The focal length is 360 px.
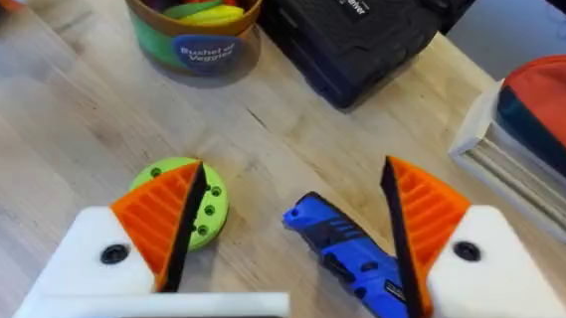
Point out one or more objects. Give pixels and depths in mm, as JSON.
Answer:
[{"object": "screwdriver", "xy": [347, 261], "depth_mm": 334}, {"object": "bright green disc", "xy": [219, 207], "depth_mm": 340}]

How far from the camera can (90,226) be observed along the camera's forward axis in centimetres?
16.4

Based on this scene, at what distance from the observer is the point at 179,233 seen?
170mm

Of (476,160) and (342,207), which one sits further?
(476,160)

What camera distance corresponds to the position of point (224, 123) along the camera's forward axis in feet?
1.294

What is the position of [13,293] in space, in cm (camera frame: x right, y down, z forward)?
(-21.6, 10.8, 29.4)

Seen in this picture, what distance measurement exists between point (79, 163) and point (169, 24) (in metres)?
0.156

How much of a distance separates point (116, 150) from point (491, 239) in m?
0.326

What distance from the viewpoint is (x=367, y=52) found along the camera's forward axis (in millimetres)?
401

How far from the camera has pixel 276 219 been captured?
36.9cm

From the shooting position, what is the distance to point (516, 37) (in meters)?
1.193

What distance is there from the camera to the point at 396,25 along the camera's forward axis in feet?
1.412

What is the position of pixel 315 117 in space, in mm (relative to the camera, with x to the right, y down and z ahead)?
(39, -49, 426)

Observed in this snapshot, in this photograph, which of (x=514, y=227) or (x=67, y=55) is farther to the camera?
(x=514, y=227)

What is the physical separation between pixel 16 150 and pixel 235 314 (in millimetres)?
326

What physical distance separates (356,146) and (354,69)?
0.298 feet

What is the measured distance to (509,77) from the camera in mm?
414

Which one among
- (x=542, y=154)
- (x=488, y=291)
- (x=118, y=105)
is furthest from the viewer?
(x=542, y=154)
